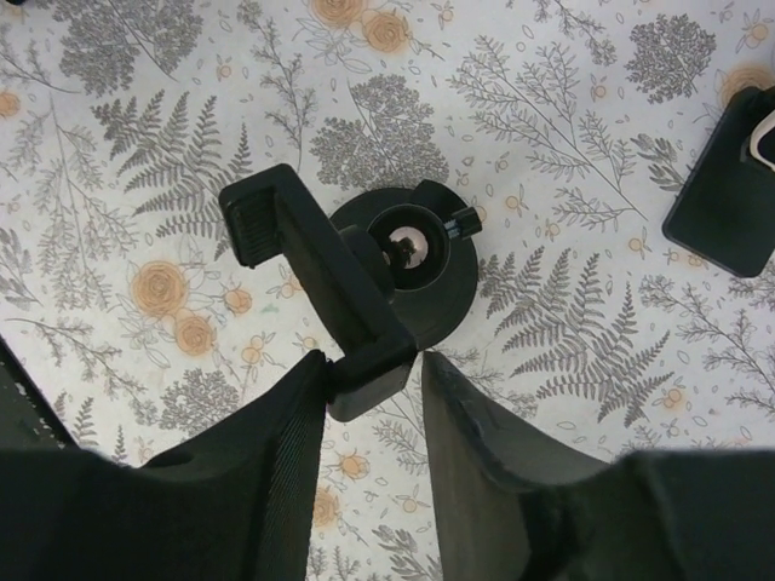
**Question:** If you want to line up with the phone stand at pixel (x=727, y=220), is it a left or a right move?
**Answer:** right

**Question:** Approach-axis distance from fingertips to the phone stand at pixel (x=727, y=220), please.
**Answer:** about 0.179 metres

